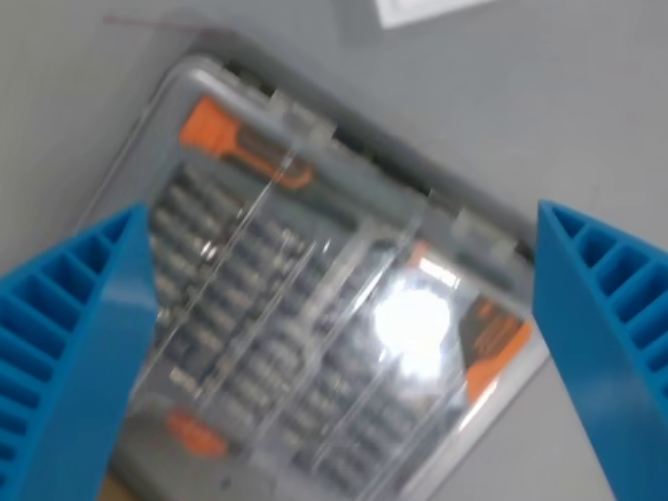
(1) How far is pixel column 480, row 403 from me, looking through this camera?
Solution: ~370 millimetres
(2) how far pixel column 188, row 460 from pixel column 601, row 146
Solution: ~208 millimetres
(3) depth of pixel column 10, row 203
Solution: ~359 millimetres
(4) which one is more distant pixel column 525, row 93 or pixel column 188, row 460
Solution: pixel column 188, row 460
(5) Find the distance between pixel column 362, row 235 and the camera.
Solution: ~348 millimetres
